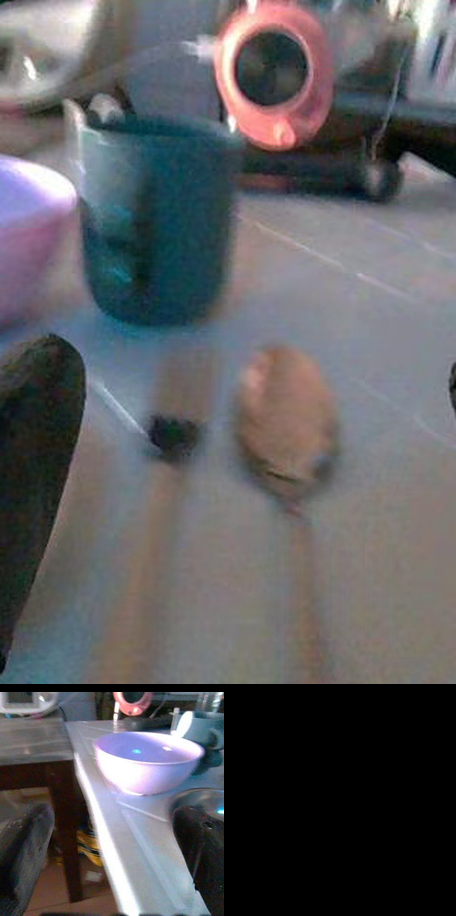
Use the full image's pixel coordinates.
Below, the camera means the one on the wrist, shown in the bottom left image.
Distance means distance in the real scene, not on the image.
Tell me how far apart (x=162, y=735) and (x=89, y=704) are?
2.216ft

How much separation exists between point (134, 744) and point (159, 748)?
41mm

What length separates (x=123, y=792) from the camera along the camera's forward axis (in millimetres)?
277

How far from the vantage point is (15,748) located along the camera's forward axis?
16.47 inches

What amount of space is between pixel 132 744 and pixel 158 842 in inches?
7.23

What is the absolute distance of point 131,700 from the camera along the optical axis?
2.098 feet

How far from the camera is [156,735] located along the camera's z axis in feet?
1.06

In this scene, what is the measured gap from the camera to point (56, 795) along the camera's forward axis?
1.525 ft

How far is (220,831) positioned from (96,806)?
0.20m

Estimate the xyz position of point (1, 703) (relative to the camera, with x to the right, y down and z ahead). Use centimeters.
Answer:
(-37.7, -34.4, 62.2)

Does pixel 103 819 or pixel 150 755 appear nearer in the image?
pixel 103 819

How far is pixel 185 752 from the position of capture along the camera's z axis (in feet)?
0.95

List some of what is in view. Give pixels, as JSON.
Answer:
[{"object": "bowl", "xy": [147, 759]}]

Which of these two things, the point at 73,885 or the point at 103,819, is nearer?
the point at 103,819

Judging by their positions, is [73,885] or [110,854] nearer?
[110,854]

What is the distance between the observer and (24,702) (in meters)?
0.64

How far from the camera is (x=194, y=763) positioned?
23.6cm

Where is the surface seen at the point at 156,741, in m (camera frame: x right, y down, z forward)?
(0.073, -0.104, 0.320)
